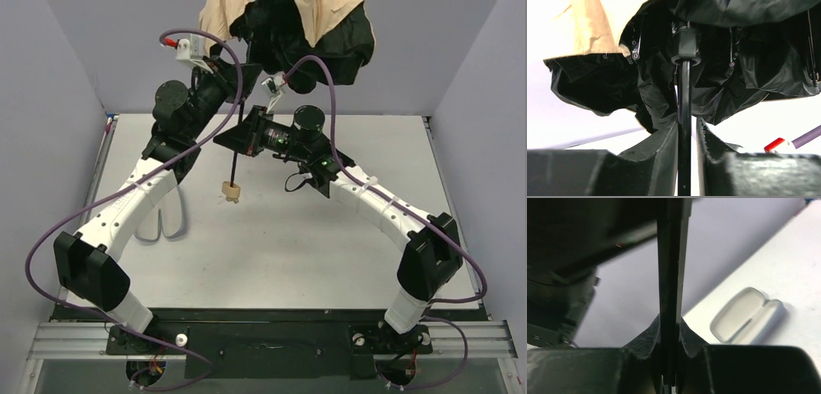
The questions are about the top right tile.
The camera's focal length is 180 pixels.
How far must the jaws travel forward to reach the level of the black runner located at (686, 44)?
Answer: Approx. 0.8 inches.
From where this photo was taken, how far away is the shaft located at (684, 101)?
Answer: Approx. 4.9 inches.
